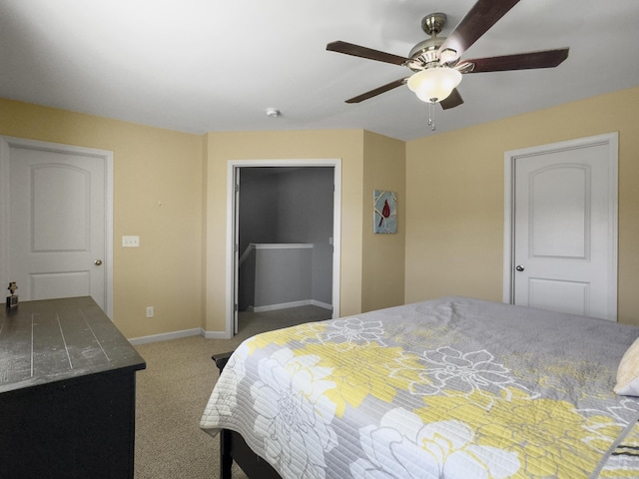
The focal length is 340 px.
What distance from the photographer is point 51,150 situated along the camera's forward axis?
3.06m

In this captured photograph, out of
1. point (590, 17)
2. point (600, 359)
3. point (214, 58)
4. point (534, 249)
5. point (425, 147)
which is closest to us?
point (600, 359)

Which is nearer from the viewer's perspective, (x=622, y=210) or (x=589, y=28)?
(x=589, y=28)

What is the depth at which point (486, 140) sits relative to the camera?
339cm

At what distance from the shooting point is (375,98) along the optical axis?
281cm

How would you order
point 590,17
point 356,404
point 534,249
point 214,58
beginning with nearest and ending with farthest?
point 356,404
point 590,17
point 214,58
point 534,249

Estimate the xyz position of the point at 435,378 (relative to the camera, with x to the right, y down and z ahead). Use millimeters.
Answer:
(369, 442, 1071)

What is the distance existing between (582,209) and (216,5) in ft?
10.1

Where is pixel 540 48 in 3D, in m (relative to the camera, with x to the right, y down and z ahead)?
(1.36, -1.17, 2.07)

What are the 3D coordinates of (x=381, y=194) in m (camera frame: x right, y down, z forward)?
(0.70, -0.51, 3.81)

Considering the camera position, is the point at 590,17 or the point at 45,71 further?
the point at 45,71

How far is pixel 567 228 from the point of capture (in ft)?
9.50

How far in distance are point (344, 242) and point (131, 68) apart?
2.39 m

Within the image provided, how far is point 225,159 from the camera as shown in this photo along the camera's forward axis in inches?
146

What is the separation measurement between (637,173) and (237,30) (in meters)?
3.01

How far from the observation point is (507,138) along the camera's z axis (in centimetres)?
324

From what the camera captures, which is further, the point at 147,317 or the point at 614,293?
the point at 147,317

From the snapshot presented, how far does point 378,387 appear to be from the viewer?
3.29 feet

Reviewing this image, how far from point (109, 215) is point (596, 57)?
163 inches

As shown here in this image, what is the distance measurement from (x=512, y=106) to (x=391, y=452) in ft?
10.3

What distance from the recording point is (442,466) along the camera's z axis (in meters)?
0.72

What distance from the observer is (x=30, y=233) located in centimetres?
298

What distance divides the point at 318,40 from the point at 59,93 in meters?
2.23
